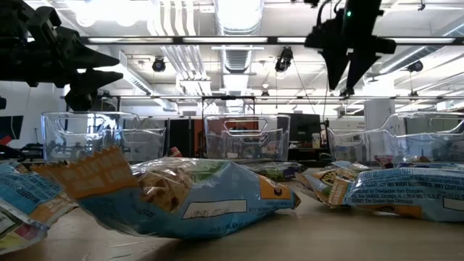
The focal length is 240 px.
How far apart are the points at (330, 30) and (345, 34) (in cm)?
3.5
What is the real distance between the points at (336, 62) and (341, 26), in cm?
6.4
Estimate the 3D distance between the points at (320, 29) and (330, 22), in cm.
2.3
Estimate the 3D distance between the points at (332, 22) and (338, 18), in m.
0.015
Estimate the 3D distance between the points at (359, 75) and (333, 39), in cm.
12.4
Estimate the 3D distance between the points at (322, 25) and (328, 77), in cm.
10.1
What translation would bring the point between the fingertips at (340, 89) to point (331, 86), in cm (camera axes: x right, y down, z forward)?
-2.4, -0.3, -1.5
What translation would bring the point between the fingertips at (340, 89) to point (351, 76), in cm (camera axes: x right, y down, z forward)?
2.3, -2.6, 0.0
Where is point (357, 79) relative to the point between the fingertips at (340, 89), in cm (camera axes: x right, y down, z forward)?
3.0, -1.8, -1.0
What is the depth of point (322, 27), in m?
0.451
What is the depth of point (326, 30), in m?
0.457
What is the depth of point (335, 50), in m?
0.386
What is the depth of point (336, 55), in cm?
40.4
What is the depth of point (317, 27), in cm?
45.6
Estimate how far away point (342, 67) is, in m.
0.420
